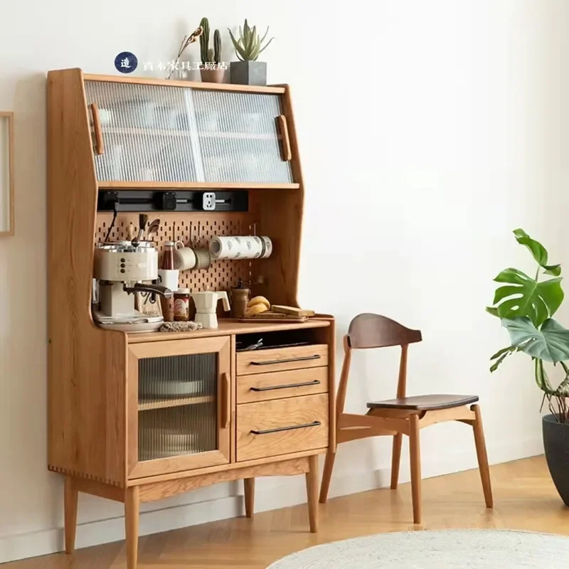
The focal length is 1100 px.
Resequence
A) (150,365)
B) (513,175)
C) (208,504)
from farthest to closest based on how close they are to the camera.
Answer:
(513,175), (208,504), (150,365)

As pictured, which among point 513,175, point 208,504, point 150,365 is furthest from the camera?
point 513,175

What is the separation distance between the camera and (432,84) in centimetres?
516

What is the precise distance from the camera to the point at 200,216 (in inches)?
170

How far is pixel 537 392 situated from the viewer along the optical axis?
578 centimetres

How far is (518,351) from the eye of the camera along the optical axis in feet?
15.2

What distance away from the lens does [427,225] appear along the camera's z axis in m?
5.20

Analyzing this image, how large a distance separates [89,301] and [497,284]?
2461 millimetres

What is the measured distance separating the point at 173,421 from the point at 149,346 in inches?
11.8

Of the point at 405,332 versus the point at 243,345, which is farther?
the point at 405,332

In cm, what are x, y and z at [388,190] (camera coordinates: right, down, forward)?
(48, -43, 502)

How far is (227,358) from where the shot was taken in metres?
3.90

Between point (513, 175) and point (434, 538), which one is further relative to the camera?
point (513, 175)

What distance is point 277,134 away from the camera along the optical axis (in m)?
4.28

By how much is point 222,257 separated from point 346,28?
4.14 ft

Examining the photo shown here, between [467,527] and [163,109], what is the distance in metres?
2.01

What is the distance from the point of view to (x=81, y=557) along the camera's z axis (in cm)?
392

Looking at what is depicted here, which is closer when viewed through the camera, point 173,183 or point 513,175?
point 173,183

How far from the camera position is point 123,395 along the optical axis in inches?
142

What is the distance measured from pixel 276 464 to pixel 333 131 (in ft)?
4.96

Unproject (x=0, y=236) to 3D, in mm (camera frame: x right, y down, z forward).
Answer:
(-983, -166, 3809)

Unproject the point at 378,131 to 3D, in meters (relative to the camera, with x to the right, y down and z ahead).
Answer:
(0.42, -0.69, 4.96)

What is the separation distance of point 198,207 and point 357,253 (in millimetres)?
952
